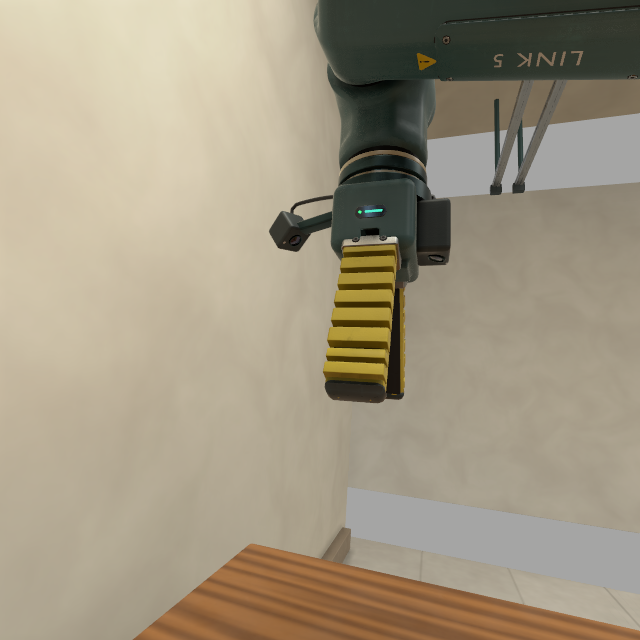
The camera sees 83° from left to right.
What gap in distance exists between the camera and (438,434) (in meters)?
3.620

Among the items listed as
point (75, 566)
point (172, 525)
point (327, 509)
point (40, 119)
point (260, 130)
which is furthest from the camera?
point (327, 509)

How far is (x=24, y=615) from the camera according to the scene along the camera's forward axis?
20.00 inches

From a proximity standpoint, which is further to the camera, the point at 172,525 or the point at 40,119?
the point at 172,525

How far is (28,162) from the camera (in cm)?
50.2

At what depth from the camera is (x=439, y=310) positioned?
3.853 m

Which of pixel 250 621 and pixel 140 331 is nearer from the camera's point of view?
pixel 250 621

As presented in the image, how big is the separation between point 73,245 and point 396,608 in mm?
653

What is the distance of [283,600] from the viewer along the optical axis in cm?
37.6

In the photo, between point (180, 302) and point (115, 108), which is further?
point (180, 302)

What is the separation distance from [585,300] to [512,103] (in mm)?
1973

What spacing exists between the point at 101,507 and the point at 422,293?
3.687 metres

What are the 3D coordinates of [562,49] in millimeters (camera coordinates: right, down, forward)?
(113, -126, 169)

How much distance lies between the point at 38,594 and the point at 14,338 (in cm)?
37.5

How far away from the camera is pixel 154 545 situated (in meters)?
0.746

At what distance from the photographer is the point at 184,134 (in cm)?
81.2

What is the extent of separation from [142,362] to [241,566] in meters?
0.426

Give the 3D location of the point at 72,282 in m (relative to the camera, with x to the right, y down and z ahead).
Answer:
(-0.387, -0.059, 0.567)

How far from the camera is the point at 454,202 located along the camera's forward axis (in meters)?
4.035

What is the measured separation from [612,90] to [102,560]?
144.03 inches

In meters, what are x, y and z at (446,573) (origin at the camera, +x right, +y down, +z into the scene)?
(0.730, 1.462, 2.090)

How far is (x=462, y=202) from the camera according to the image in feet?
13.153

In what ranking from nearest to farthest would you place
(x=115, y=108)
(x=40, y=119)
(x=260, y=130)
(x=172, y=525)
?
(x=40, y=119) < (x=115, y=108) < (x=172, y=525) < (x=260, y=130)
